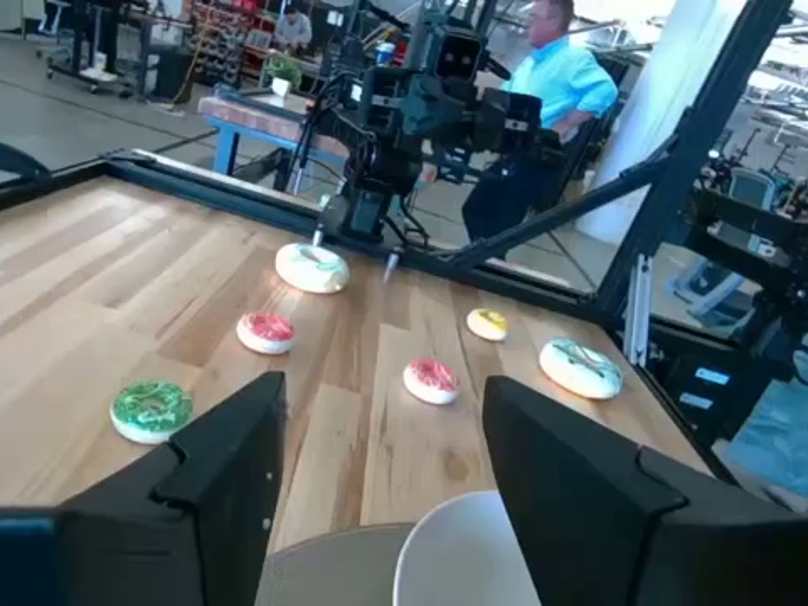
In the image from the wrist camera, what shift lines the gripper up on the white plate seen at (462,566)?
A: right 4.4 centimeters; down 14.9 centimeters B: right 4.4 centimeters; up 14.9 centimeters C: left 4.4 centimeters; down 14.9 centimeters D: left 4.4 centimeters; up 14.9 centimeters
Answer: A
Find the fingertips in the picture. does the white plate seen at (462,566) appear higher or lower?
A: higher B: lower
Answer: B
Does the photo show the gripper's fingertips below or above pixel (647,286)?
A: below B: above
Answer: A
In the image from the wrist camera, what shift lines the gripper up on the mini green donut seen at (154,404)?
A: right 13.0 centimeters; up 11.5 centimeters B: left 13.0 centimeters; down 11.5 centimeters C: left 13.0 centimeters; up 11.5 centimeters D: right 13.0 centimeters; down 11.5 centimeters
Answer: B
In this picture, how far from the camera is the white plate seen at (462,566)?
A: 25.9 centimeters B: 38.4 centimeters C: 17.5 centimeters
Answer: A
